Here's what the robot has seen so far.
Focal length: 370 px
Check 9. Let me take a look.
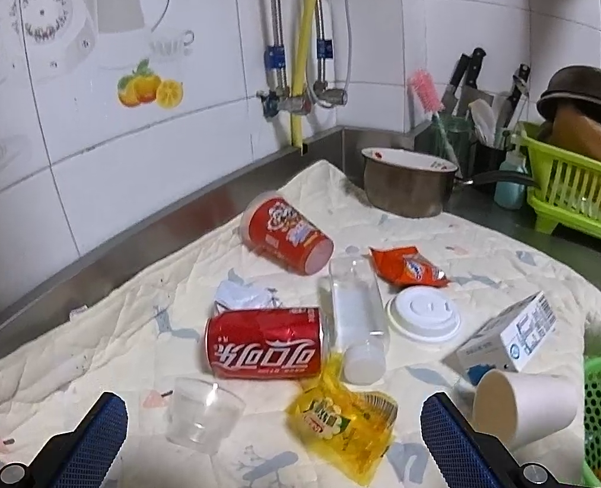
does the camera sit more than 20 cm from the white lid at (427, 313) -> Yes
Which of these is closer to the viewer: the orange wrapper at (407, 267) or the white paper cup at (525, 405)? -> white paper cup
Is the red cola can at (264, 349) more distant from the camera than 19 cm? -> Yes
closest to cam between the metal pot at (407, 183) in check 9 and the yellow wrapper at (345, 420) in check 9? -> yellow wrapper
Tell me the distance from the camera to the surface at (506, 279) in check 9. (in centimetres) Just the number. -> 46.8
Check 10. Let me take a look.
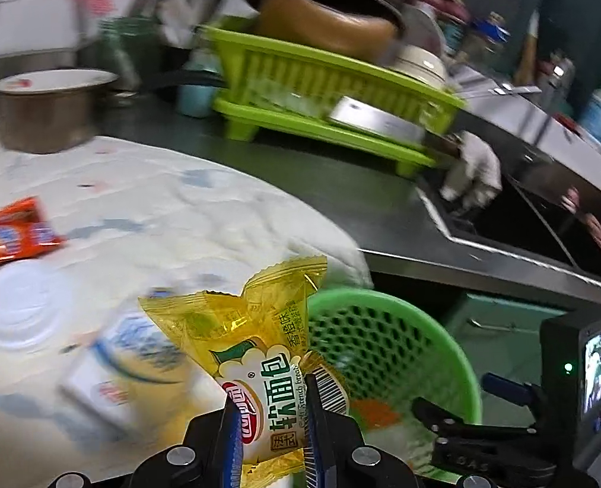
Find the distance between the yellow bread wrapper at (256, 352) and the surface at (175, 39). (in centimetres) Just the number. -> 66.5
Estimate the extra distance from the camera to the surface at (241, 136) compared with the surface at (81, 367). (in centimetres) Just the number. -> 38.7
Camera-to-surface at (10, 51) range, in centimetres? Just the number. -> 43.6
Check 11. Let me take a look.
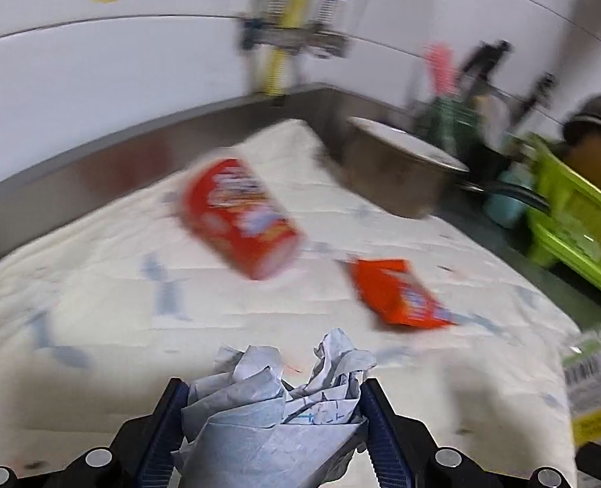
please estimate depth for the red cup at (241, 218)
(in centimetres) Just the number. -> 31.4
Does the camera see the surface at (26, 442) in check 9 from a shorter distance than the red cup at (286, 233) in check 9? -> Yes
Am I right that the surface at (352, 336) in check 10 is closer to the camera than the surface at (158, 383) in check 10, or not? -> No
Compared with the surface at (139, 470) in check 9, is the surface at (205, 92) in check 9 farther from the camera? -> Yes
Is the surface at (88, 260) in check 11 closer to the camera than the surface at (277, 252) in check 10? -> Yes
